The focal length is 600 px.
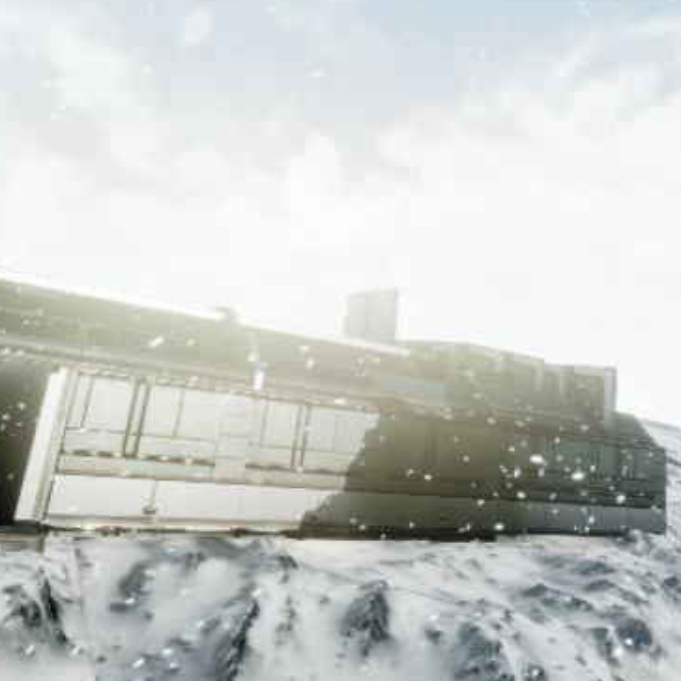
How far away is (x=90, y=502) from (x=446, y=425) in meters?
8.41

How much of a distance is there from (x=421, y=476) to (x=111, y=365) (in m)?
7.81

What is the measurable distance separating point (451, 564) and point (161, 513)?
6.34 m

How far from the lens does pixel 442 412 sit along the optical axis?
1617cm

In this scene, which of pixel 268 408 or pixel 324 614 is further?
pixel 268 408

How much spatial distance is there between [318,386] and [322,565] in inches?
155

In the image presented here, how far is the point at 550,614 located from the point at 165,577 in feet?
23.6

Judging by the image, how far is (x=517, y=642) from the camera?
33.1 ft

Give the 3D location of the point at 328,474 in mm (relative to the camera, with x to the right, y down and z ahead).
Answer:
(-281, 2866, 14043)

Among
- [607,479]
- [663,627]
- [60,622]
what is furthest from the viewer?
[607,479]

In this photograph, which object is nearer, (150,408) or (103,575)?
(103,575)

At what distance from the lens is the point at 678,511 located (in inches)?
932

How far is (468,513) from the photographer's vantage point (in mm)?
16093

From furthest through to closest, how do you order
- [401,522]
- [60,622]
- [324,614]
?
[401,522] → [324,614] → [60,622]

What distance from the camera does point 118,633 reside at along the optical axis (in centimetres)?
904

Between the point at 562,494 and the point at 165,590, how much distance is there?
11.9m

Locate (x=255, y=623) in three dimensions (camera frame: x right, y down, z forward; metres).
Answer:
(-1.20, 3.87, 9.16)

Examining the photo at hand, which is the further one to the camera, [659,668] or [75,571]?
[659,668]

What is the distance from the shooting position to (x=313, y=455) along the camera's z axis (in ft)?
45.4

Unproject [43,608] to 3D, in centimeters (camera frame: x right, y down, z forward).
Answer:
(-383, 337, 838)

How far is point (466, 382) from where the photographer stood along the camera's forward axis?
1869cm

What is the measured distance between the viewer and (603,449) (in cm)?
1875

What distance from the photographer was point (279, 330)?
16803 mm
